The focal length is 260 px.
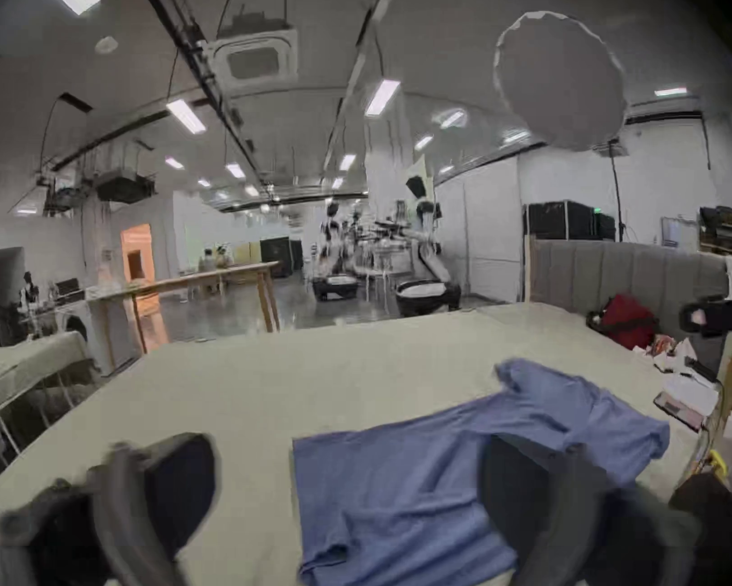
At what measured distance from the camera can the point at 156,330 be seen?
319.1 centimetres

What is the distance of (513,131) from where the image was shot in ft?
21.59

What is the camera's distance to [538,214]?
3.74 metres

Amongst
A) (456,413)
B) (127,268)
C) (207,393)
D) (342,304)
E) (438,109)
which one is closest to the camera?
(456,413)

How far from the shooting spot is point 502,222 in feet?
9.10

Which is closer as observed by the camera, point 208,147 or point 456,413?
point 456,413

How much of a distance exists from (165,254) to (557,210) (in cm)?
858.7

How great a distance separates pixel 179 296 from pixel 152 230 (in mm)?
2037

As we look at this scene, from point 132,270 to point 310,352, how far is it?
306.38 inches

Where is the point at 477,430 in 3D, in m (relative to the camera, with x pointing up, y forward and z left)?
(-0.240, 0.388, -0.204)

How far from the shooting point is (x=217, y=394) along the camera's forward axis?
56.4 centimetres

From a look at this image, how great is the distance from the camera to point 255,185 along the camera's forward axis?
24.477ft

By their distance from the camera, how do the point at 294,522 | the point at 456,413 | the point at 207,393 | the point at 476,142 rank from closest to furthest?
1. the point at 294,522
2. the point at 456,413
3. the point at 207,393
4. the point at 476,142

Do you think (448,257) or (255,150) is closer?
(448,257)

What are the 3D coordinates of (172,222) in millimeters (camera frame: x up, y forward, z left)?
(1976, 5273, 4962)

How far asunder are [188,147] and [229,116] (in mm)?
2099

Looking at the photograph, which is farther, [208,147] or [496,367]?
[208,147]

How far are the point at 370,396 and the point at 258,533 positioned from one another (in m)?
0.38

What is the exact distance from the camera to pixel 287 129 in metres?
6.85

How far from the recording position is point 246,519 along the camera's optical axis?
22.6cm

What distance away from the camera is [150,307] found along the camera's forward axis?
512.5 centimetres

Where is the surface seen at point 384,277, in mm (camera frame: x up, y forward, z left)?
(209, 3376, -244)

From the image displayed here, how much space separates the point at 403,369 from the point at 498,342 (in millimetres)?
370
